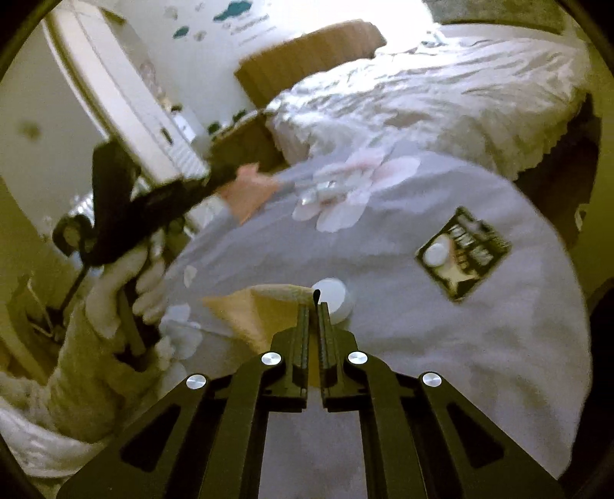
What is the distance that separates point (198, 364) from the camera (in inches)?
9.09

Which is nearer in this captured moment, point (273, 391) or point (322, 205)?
point (273, 391)

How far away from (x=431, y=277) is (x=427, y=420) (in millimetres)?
143

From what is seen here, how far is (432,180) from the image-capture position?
0.226 meters

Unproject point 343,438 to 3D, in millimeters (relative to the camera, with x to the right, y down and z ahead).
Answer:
(24, 126, 128)

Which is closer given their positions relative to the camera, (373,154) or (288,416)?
(288,416)

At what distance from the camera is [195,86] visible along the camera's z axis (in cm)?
163.0

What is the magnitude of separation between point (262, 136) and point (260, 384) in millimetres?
2081

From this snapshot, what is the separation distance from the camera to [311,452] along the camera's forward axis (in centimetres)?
12.9

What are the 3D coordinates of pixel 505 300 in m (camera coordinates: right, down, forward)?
(0.141, 0.031, 0.125)

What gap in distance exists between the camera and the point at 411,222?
21.3cm

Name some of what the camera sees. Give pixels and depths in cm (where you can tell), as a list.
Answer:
- black snack packet [462,253]: 16.8 cm
- cloth-covered round table [479,365]: 11.3 cm
- wrapper [247,194]: 25.9 cm
- tan paper bag [257,313]
- white round lid [333,299]: 19.4 cm

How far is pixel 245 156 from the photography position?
188.2 centimetres

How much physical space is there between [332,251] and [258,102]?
2.238m

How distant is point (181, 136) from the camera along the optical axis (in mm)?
1291

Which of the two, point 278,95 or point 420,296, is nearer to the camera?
point 420,296

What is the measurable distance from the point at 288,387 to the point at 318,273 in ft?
0.569

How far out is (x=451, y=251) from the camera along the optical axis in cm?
17.5
